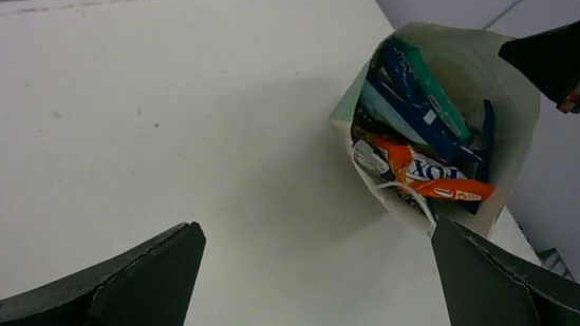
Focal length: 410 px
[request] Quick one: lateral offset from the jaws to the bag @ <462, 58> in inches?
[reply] 6.3 right
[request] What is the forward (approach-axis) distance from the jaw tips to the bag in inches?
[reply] 14.0
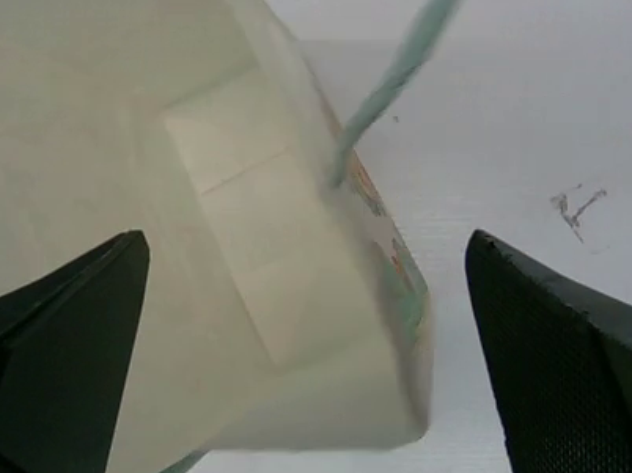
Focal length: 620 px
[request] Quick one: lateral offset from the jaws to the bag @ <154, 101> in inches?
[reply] 4.0 left
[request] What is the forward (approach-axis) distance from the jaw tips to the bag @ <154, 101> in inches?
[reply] 8.4
